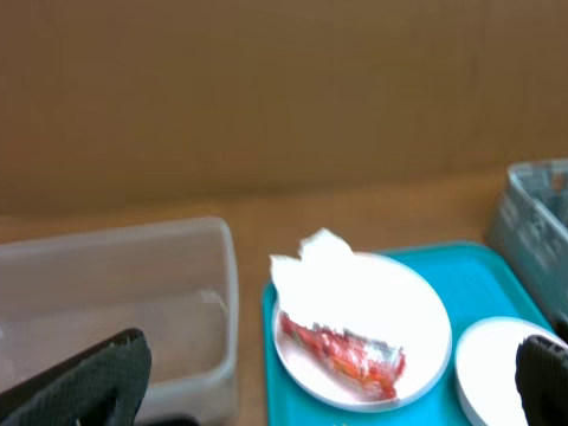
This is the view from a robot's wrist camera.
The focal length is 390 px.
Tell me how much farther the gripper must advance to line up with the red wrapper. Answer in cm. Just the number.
19.9
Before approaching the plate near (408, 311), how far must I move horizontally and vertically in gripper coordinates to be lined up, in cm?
8.4 to the right and 21.8 down
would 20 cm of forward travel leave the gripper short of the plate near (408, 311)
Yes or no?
Yes.
